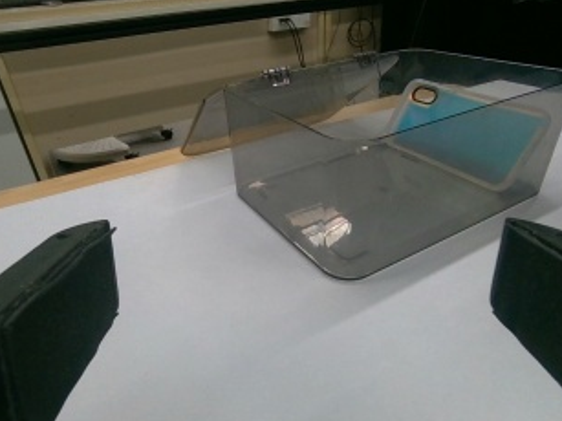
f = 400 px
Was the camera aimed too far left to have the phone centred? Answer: yes
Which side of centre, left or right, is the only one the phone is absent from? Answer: left
